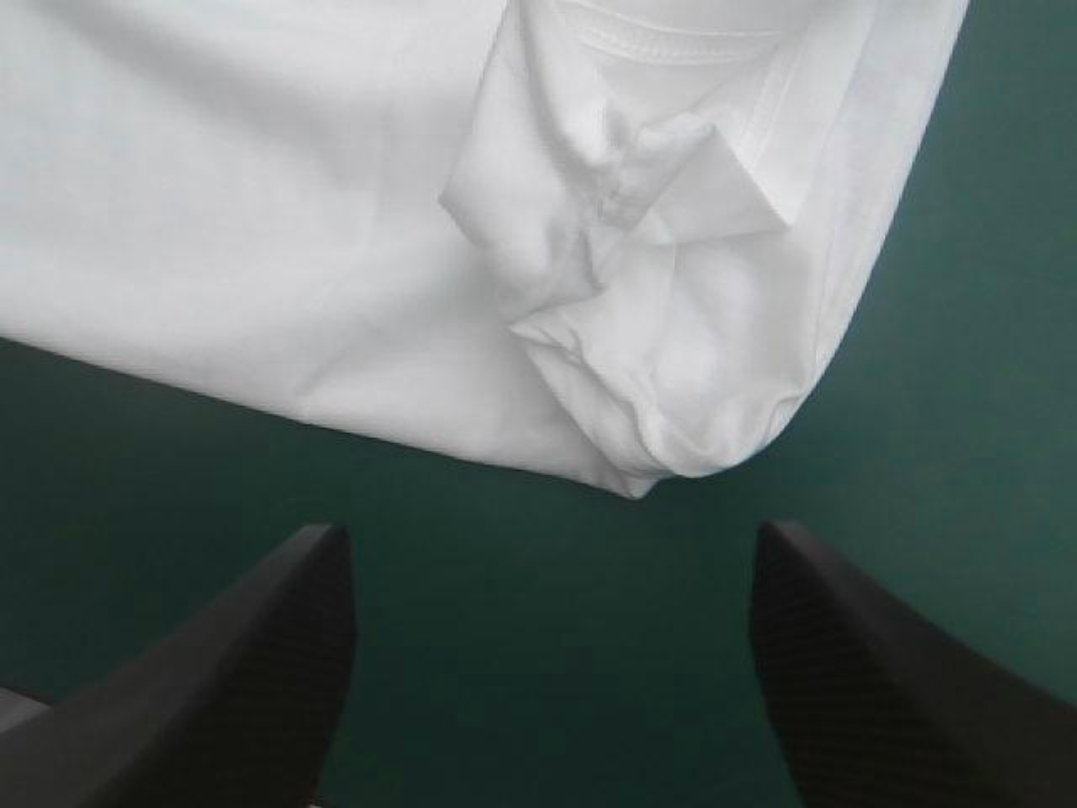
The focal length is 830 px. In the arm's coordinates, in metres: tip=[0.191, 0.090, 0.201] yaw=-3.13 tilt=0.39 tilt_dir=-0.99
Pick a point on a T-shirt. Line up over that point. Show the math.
T-shirt: at (657, 423)
Spot straight below the gripper: (622, 473)
Error right in the picture: about 0.009 m
Error up in the picture: about 0.014 m
Picture right, in the arm's axes = (cos(yaw), sin(yaw)) = (cos(-3.13), sin(-3.13)) = (-1.000, -0.012)
Picture up, in the arm's axes = (-sin(yaw), cos(yaw)) = (0.012, -1.000)
Move = error right * picture right + error up * picture up = 0.009 * (-1.000, -0.012) + 0.014 * (0.012, -1.000) = (-0.009, -0.014) m
Target = tip + move = (0.191, 0.090) + (-0.009, -0.014) = (0.182, 0.076) m
Length of the move = sqrt((-0.009)^2 + (-0.014)^2) = 0.017 m
Lined up already (within 0.02 m)? 0.017 < 0.02, so yes
